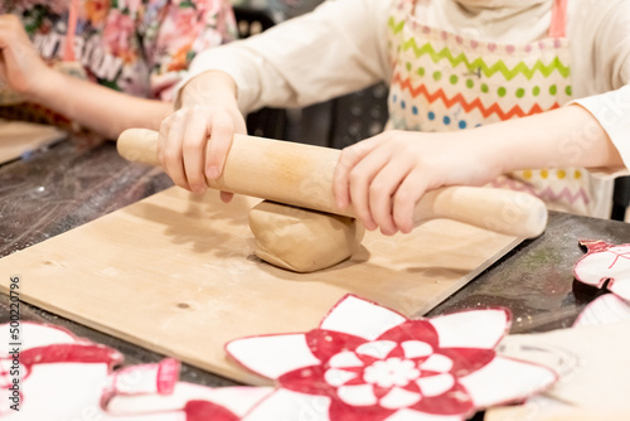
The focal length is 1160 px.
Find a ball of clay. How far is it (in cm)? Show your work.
Position in the image: (303, 236)
Endpoints: (252, 230), (359, 243)
Span in pixels = sqrt((359 - 252)^2 + (243 - 230)^2) = 108 px
Actual span: about 9.5 cm
Depth = focal length * actual span / span in pixels = 1160 * 9.5 / 108 = 102.0 cm
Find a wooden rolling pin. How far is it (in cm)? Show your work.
Position in the image: (318, 170)
Endpoints: (117, 144), (544, 219)
Span in pixels = sqrt((544 - 117)^2 + (219 - 144)^2) = 434 px
Actual span: about 38.0 cm
Depth = focal length * actual span / span in pixels = 1160 * 38.0 / 434 = 101.6 cm
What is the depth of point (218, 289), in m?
0.98
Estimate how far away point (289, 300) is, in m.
0.96
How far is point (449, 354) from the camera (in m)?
0.87
